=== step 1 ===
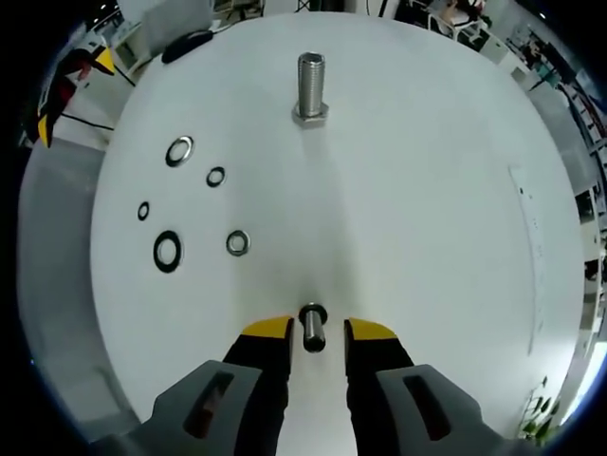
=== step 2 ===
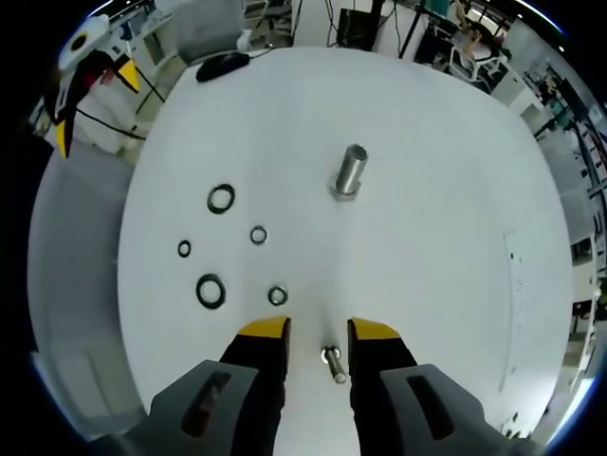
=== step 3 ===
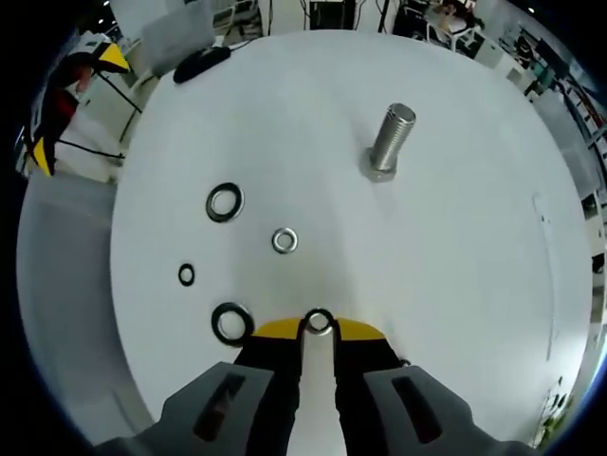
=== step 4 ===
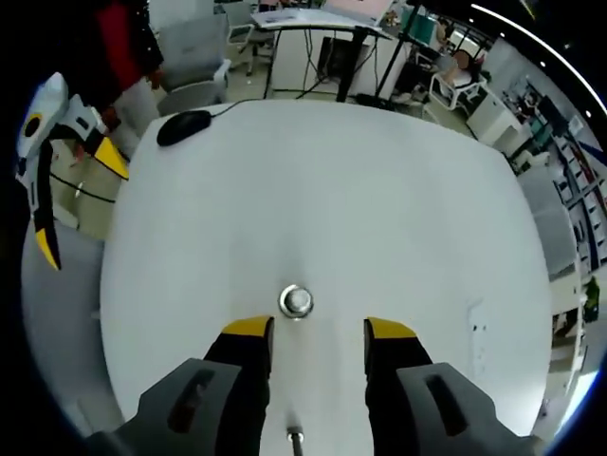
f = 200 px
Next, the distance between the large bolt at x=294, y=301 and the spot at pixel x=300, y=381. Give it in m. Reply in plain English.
Straight line: 0.093 m.
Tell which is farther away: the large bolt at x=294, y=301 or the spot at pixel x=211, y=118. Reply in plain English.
the spot at pixel x=211, y=118
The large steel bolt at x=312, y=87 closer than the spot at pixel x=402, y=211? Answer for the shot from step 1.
yes
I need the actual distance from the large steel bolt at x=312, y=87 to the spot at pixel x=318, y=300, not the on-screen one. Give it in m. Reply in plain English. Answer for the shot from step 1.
Roughly 0.153 m in a straight line.
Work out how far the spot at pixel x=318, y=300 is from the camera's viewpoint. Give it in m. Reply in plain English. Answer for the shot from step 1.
0.134 m, roughly.
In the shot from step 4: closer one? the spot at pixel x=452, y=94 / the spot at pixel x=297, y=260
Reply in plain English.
The spot at pixel x=297, y=260.
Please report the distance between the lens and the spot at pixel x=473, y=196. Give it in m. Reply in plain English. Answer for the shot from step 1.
The spot at pixel x=473, y=196 sits about 0.153 m away.
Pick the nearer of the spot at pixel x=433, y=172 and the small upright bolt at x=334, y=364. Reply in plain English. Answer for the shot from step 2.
It looks like the small upright bolt at x=334, y=364 is nearer.
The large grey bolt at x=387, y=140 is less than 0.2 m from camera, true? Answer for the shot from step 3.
yes
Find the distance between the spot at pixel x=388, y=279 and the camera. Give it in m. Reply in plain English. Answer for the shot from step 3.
It's roughly 0.137 m from the lens.
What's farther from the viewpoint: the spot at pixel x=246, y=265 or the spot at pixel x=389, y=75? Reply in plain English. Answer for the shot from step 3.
The spot at pixel x=389, y=75 sits farther back.
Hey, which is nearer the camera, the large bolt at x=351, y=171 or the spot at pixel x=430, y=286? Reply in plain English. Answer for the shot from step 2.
The large bolt at x=351, y=171 is closer.
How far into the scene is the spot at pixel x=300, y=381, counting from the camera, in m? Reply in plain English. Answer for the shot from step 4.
It's 0.175 m away.
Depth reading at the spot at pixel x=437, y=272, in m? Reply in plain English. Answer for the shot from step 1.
The depth is 0.139 m.
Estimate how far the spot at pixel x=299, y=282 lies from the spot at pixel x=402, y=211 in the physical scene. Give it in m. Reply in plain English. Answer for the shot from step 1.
It comes to 0.094 m.
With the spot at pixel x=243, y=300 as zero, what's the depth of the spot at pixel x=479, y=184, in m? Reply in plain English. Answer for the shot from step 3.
Estimated 0.023 m.
